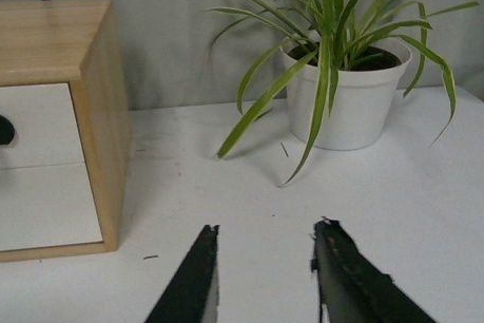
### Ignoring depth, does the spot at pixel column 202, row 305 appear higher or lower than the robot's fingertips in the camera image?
lower

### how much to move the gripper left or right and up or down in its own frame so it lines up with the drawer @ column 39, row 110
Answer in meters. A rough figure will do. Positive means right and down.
-0.16, 0.09

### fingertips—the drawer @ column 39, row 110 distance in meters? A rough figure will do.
0.30

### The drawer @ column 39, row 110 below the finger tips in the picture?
no

